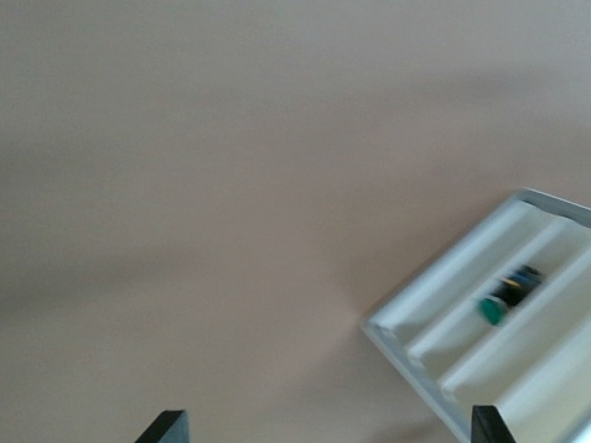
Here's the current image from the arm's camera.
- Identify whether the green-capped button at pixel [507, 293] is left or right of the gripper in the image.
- The answer is right.
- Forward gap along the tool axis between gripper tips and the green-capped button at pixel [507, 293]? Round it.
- Around 15 in forward.
